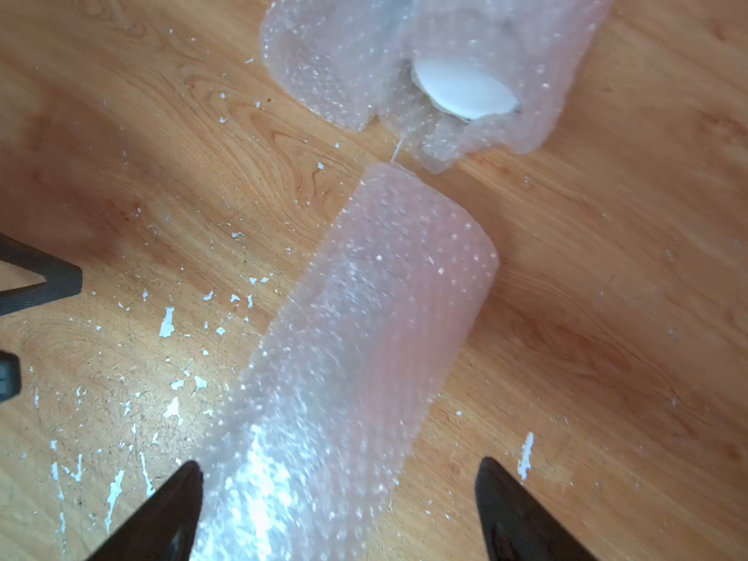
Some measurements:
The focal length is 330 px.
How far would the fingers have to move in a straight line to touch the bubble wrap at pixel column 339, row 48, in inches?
It measures 7.8 inches.
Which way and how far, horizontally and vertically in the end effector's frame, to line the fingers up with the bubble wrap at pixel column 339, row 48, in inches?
The gripper should go 0.1 inches left and 4.6 inches up.
